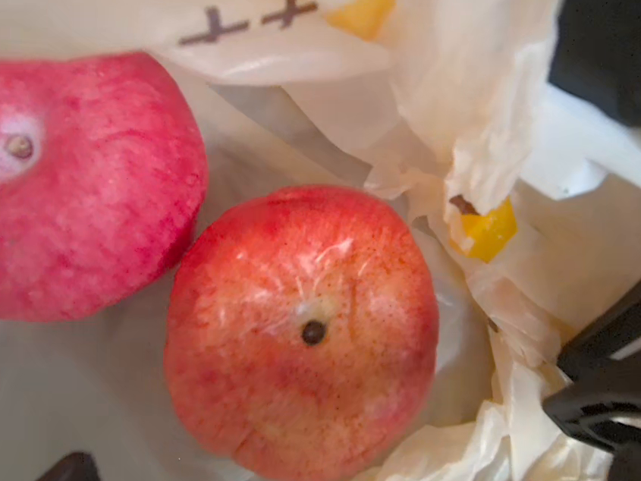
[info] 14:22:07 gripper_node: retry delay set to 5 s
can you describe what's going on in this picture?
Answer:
two round fruits are sitting on a pale surface, with one cut off by the left edge. crumpled, translucent plastic is bunched up around them, with some dark marks and yellow patches showing. black parts, probably the gripper's, poke in at the edges.
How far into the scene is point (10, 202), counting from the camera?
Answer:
about 115 mm
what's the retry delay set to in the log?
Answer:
the retry delay is set to 5 s.
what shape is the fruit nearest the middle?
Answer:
roundish, a bit squat
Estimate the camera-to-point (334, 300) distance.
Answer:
about 126 mm
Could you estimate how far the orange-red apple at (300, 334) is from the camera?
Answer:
about 126 mm
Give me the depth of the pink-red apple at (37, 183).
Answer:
about 116 mm
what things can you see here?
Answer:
there are two reddish fruits, some crumpled whitish plastic, a few yellow bits and some black parts at the edges.
